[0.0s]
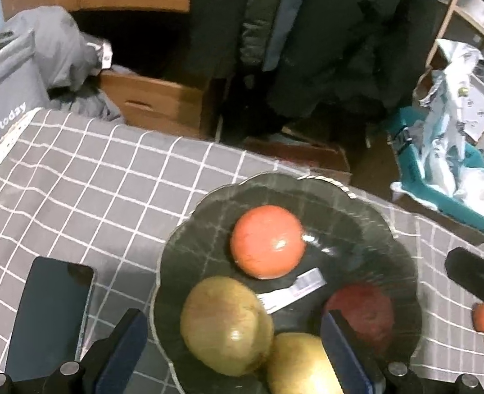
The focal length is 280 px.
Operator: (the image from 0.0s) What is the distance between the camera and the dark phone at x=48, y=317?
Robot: 18.7 centimetres
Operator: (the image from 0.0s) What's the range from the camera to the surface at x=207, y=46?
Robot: 47.6 centimetres
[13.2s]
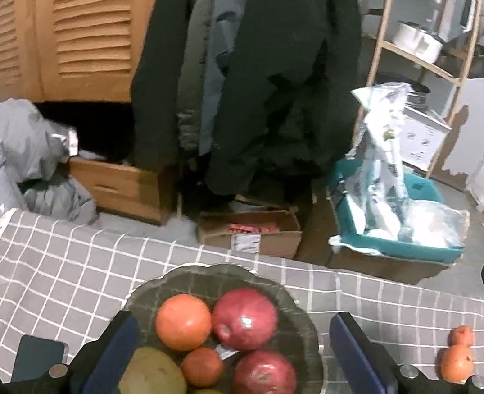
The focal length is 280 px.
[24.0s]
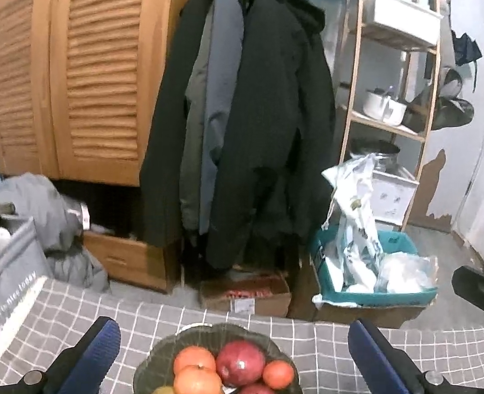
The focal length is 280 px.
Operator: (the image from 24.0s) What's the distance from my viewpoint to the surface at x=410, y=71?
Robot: 89.5 centimetres
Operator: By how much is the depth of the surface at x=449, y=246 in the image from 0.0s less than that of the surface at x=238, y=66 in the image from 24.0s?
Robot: 24.7 centimetres
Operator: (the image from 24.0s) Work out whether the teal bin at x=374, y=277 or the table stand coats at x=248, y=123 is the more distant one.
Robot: The teal bin
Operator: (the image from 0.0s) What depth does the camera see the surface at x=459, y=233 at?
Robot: 49.1 centimetres
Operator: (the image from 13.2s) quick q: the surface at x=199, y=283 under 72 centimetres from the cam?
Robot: Yep
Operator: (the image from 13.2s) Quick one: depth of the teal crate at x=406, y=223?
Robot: 56.5 centimetres
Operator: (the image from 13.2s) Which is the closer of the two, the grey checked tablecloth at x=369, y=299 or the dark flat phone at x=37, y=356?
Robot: The dark flat phone
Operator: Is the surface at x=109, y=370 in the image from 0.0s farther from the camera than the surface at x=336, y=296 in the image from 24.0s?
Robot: Nope
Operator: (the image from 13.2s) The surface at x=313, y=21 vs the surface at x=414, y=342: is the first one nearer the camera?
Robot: Nope
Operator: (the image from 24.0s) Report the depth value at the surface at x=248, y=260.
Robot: 100.7 centimetres
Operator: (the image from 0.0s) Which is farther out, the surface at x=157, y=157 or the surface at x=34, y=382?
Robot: The surface at x=157, y=157
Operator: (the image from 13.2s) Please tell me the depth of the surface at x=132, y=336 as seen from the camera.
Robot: 9.0 centimetres
